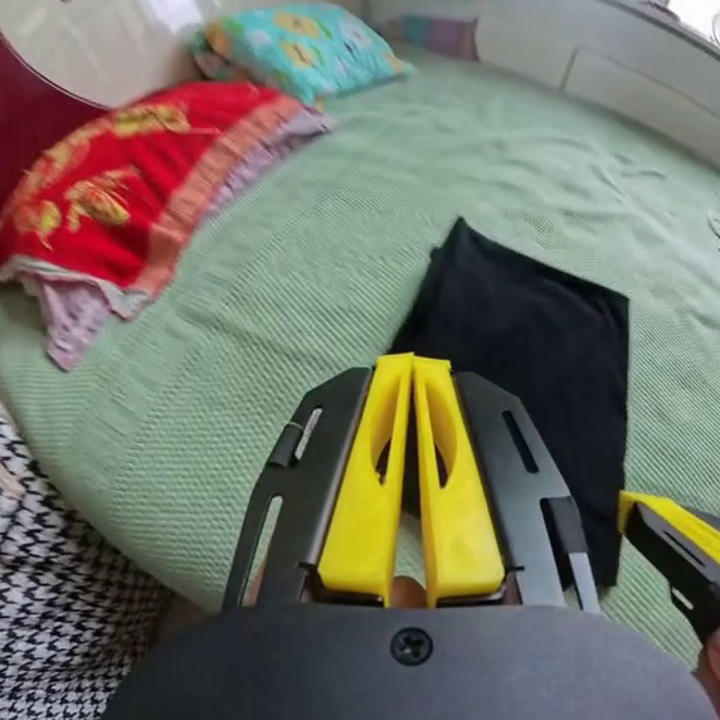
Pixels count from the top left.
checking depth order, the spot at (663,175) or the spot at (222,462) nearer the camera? the spot at (222,462)
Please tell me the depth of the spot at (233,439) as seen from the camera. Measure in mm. 347 millimetres
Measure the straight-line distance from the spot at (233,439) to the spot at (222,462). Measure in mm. 26 millimetres
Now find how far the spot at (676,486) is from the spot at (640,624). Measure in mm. 161 millimetres
